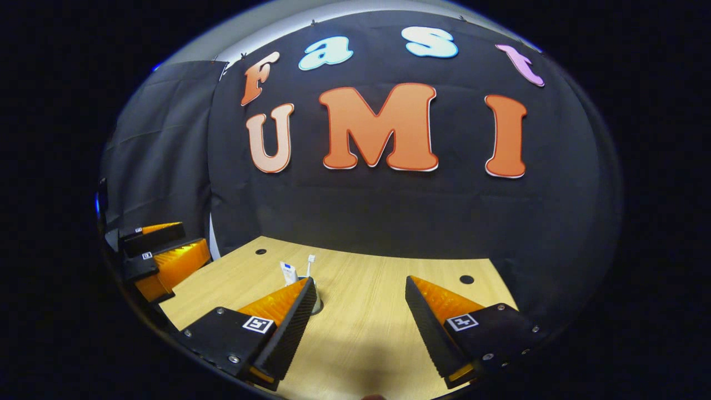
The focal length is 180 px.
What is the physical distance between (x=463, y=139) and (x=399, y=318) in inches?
21.48

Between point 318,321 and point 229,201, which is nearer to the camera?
point 318,321

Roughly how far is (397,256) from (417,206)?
226 mm

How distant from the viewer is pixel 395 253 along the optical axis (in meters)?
0.600

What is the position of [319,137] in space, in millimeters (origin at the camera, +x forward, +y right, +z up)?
(540, -124, 251)

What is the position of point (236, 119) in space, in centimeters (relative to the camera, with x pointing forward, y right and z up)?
(63.0, -59.3, 47.5)

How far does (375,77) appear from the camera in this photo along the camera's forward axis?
0.415 meters

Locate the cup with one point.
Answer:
[318,303]

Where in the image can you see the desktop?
(377, 316)

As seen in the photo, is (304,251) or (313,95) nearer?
(313,95)

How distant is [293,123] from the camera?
0.550m

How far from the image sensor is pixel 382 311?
34.4 cm

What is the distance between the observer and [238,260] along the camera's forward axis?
1.865 feet

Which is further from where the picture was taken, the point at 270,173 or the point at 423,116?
the point at 270,173

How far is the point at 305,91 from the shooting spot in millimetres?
498

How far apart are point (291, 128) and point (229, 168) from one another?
0.461 meters

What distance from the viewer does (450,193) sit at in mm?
467

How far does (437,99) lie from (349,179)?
1.304ft

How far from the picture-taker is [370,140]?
493mm
